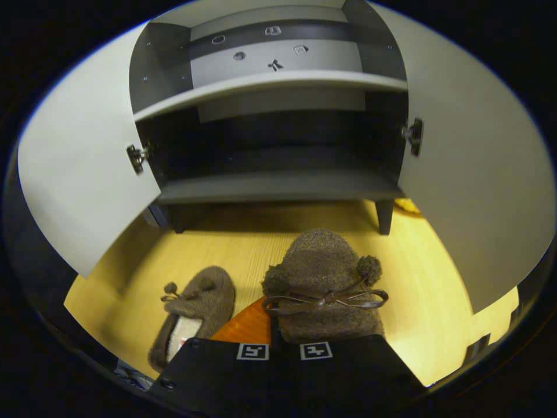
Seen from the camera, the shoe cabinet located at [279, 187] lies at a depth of 31.5 centimetres.
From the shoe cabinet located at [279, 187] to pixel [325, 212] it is 18.5 centimetres.
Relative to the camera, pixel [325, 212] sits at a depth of 45.1 centimetres.
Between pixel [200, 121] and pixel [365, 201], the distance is 55.7 centimetres.
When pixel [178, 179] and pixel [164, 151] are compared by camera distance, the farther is pixel [178, 179].
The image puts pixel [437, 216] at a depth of 15.2 centimetres.
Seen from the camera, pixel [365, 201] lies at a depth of 47.0 centimetres.
